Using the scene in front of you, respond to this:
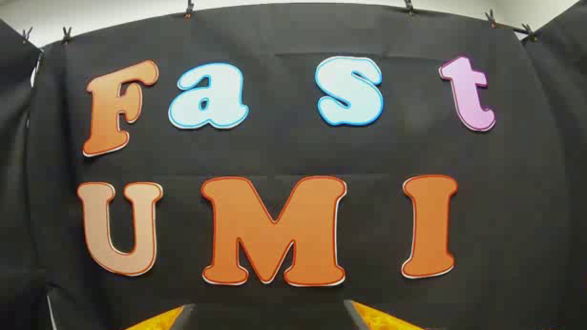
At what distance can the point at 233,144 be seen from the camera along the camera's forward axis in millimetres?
795

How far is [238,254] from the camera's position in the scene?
72.4cm

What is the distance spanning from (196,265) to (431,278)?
61.2 cm

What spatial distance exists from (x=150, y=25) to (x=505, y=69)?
125.7 cm

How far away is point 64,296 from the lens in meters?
0.759

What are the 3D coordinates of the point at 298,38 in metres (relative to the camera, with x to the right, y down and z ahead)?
(0.023, -0.445, 0.873)

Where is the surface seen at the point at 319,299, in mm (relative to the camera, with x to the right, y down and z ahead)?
(72, 385, 699)

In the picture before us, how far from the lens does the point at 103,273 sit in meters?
0.748

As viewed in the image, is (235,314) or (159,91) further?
(159,91)

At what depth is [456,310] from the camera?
2.060 ft

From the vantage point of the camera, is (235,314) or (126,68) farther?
(126,68)

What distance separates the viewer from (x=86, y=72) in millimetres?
895

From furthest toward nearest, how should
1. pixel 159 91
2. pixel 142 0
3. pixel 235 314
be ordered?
pixel 142 0 > pixel 159 91 > pixel 235 314

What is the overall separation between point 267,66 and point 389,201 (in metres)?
0.547

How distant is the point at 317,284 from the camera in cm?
69.7

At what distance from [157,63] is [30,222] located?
80.5 cm

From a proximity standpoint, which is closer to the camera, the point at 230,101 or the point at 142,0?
the point at 230,101

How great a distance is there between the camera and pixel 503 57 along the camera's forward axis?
2.637 ft

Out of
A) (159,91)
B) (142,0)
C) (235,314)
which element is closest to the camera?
(235,314)

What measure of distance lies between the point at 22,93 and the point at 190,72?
2.472 ft

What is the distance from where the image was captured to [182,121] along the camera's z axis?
823mm

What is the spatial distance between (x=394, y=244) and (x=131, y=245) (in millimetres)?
717

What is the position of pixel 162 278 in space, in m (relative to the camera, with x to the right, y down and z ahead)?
(-0.353, 0.353, 0.726)
